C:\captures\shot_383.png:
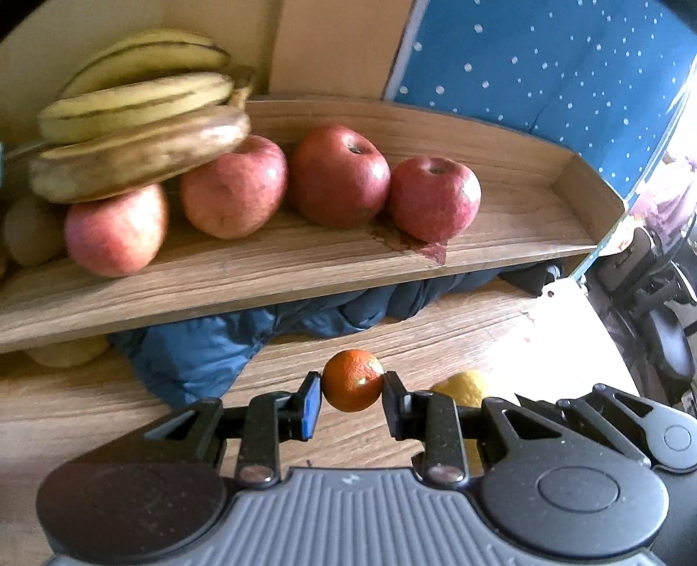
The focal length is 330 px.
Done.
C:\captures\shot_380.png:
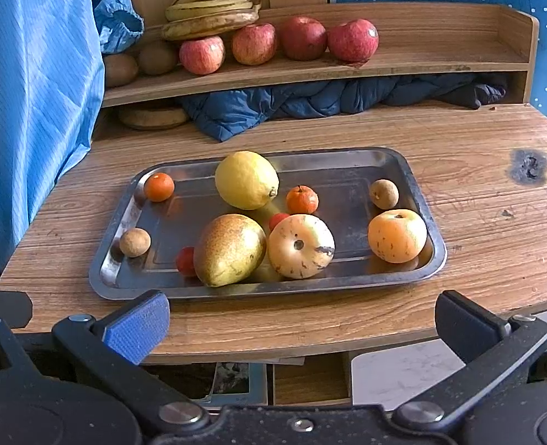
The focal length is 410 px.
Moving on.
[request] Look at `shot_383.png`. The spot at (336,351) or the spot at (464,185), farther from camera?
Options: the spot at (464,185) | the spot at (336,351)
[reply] the spot at (336,351)
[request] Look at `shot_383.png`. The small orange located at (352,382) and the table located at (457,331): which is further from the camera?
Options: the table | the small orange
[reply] the table
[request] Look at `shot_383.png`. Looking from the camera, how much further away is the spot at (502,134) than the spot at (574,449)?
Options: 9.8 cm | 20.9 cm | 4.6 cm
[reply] 20.9 cm
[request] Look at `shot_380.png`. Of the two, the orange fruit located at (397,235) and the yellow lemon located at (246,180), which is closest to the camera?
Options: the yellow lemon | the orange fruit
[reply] the orange fruit
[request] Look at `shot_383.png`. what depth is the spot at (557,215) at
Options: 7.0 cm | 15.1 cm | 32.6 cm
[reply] 32.6 cm
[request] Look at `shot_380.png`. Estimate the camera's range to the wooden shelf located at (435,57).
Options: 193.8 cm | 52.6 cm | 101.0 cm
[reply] 52.6 cm
